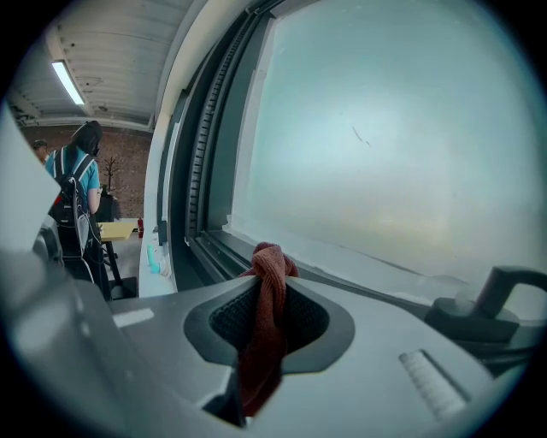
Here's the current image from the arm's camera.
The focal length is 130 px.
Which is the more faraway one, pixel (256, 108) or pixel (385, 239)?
Pixel (256, 108)
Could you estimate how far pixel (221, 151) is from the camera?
About 228 mm
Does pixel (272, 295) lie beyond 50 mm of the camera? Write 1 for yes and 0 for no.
1
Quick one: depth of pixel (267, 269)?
About 89 mm
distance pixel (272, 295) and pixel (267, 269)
About 20 mm
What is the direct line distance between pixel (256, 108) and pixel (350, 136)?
About 205 mm
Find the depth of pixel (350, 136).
About 118 mm
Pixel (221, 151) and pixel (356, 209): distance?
About 244 mm
